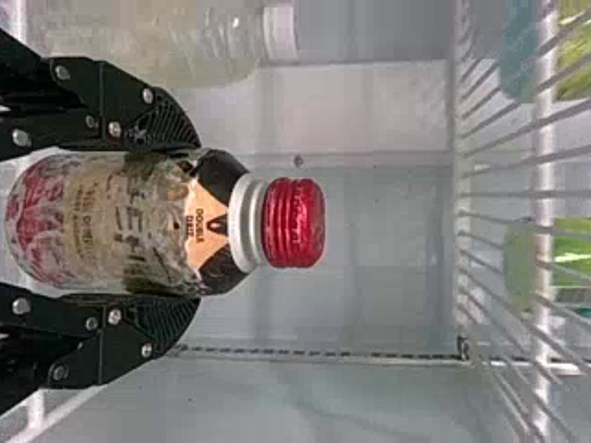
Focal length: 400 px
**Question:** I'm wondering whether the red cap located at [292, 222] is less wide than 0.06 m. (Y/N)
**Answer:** Y

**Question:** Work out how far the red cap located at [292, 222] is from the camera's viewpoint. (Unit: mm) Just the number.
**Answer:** 160

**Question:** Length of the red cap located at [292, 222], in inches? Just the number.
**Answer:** 1.4

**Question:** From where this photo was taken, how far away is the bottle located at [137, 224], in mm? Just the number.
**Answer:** 158

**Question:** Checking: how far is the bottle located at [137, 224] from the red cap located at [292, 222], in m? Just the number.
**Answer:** 0.061

